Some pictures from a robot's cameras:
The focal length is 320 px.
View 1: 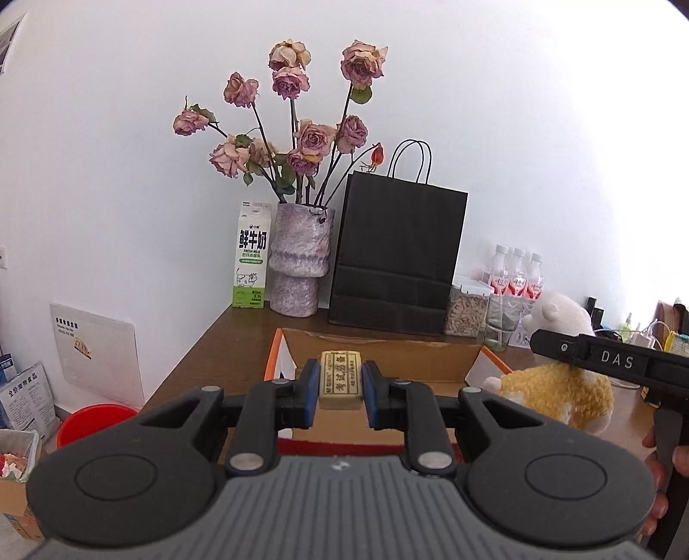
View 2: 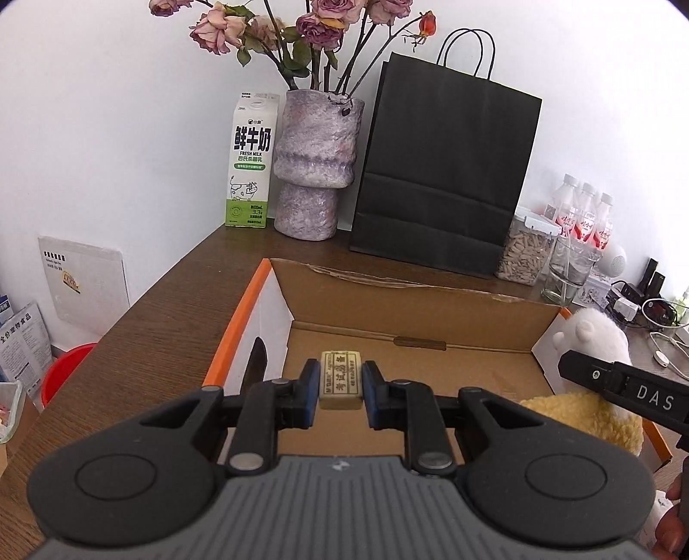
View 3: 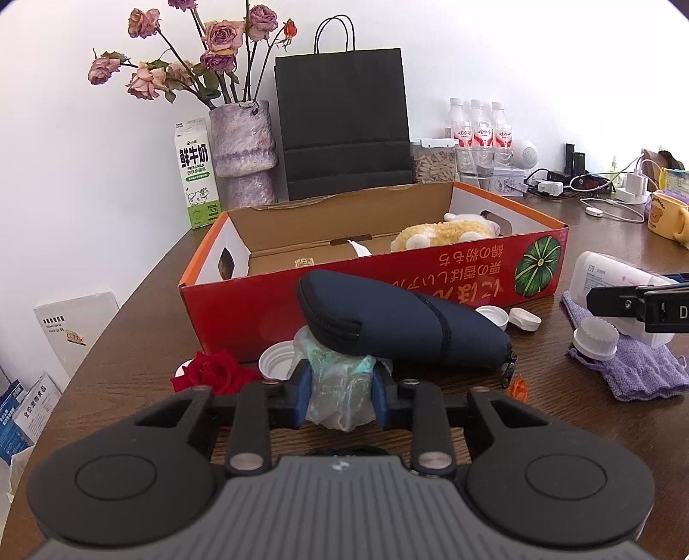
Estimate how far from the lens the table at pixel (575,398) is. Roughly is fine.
Estimated at 16 cm.

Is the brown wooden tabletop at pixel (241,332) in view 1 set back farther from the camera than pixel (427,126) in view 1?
no

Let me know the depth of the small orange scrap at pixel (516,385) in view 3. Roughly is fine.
About 17 cm from the camera.

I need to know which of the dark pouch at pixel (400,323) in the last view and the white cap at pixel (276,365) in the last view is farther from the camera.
The white cap, it's more distant.

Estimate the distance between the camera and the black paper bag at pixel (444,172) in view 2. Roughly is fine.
Looks like 46 cm.

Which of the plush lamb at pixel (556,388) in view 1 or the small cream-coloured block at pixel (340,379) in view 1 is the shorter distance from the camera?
The nearer one is the small cream-coloured block.

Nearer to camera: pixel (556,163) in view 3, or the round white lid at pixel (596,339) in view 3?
The round white lid at pixel (596,339) in view 3.

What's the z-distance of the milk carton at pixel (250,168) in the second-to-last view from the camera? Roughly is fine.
Its depth is about 49 cm.

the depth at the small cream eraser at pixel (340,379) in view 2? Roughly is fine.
The depth is 13 cm.

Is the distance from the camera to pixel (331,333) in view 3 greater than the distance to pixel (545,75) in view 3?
no

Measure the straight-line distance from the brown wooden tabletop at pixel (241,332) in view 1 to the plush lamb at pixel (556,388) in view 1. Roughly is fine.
My estimate is 53 cm.

